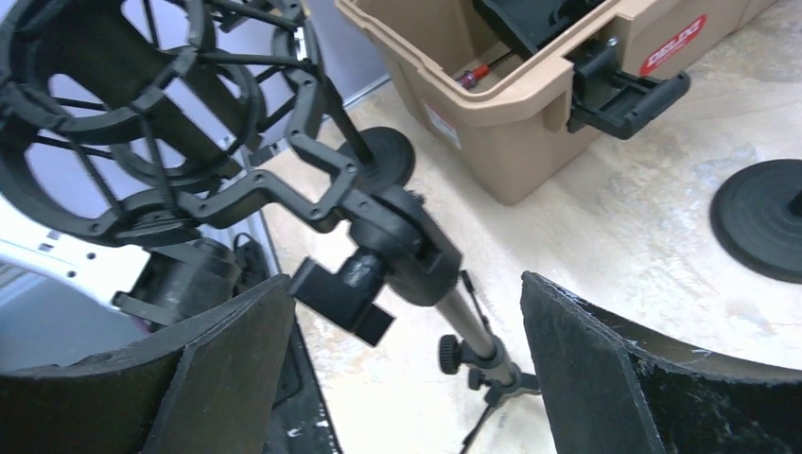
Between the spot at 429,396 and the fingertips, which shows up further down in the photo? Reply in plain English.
The spot at 429,396 is further down in the photo.

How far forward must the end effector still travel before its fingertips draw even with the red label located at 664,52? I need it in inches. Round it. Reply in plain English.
11 inches.

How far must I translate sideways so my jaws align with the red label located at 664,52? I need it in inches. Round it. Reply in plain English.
It comes to 9 inches to the right.

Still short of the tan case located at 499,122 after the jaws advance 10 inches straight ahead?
Nope

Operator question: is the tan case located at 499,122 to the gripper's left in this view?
Nope

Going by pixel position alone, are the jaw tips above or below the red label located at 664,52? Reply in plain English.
In the image, the jaw tips are below the red label located at 664,52.

